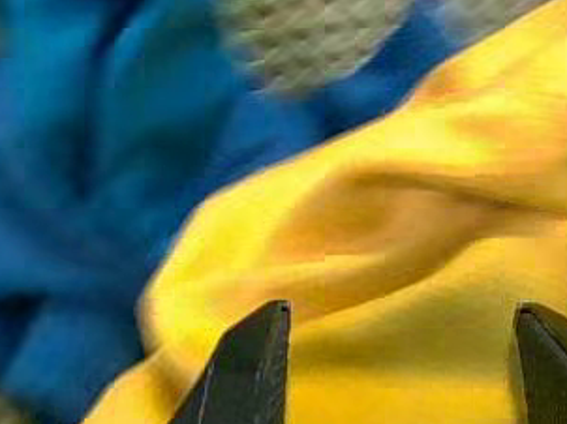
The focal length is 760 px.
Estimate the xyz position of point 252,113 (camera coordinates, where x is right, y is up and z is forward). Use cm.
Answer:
(-0.8, 2.5, 19.2)

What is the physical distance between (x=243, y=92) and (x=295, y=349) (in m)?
0.092

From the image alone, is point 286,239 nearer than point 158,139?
Yes

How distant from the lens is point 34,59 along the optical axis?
0.162 meters

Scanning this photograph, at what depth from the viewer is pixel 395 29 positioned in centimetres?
24.4

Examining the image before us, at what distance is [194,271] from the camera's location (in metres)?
0.137

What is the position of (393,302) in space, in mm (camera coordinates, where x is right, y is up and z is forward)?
(17, -14, 112)

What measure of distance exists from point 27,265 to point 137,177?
30 millimetres

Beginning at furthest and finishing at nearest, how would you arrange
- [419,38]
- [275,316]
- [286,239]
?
[419,38] → [286,239] → [275,316]

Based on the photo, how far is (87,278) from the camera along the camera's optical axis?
16.3 cm

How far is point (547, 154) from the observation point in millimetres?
112

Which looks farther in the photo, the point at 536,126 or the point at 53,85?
the point at 53,85

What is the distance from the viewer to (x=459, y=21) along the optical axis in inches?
9.55

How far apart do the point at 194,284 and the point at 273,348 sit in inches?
1.61

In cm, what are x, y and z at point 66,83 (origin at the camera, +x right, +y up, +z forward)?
(-4.5, 2.7, 16.2)

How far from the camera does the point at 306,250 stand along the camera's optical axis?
126 mm

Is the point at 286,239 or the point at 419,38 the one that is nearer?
the point at 286,239

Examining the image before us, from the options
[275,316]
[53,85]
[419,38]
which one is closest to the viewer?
[275,316]

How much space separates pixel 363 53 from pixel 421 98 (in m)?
0.100

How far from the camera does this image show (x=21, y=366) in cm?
15.9

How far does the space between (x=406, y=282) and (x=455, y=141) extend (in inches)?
0.93

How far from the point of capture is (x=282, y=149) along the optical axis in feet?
0.633

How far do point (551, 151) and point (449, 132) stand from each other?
0.016 m
